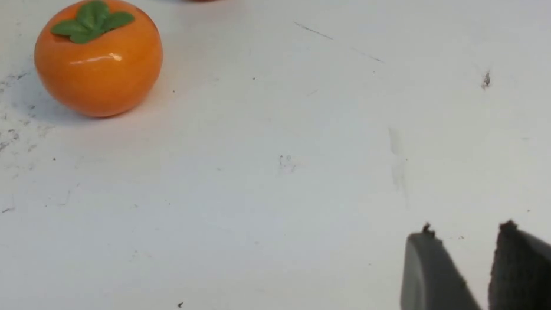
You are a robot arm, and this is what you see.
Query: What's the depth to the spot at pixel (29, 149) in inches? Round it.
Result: About 14 inches.
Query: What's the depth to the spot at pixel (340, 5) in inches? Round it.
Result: About 18 inches.
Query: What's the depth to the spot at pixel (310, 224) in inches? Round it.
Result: About 11 inches.
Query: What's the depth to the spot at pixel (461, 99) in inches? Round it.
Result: About 14 inches.
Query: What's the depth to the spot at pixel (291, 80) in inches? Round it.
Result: About 15 inches.
